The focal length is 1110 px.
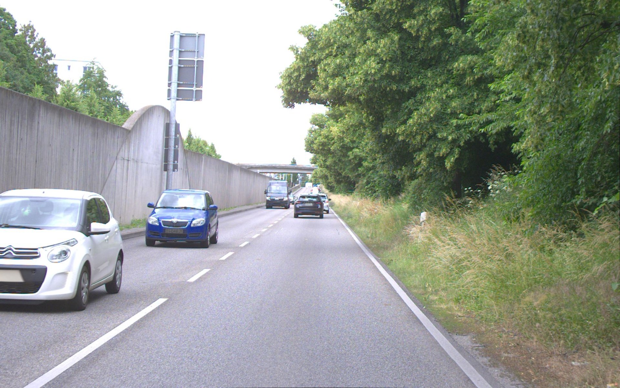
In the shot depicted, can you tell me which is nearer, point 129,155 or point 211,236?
point 211,236

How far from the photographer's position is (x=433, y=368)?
386 inches

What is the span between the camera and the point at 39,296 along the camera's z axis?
1354 centimetres

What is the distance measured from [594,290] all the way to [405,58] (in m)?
17.8

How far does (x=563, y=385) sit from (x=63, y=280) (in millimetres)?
6937

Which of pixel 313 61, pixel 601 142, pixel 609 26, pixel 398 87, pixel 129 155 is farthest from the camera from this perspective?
pixel 129 155

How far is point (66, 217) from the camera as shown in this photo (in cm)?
1545

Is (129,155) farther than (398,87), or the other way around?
(129,155)

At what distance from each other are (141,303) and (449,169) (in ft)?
47.6

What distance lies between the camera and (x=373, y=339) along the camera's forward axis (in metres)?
11.8

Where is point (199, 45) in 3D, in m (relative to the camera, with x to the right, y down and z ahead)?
(-4.58, -6.07, 46.74)

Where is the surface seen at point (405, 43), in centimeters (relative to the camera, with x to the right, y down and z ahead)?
(252, -378, 2865)

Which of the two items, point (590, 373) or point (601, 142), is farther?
point (601, 142)

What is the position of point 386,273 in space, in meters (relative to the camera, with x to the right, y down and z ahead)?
(1.61, 1.69, 22.67)

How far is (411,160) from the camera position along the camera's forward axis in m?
32.5

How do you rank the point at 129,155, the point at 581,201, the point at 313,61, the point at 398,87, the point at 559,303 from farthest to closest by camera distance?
the point at 129,155 > the point at 313,61 > the point at 398,87 > the point at 581,201 > the point at 559,303

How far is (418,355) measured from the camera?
35.0 feet

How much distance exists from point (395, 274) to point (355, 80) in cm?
828

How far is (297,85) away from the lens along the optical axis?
30.7 meters

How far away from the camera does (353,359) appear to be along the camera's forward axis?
10171 millimetres

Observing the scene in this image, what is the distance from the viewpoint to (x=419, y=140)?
90.8 ft

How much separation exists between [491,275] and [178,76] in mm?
33599

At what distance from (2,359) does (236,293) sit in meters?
7.62
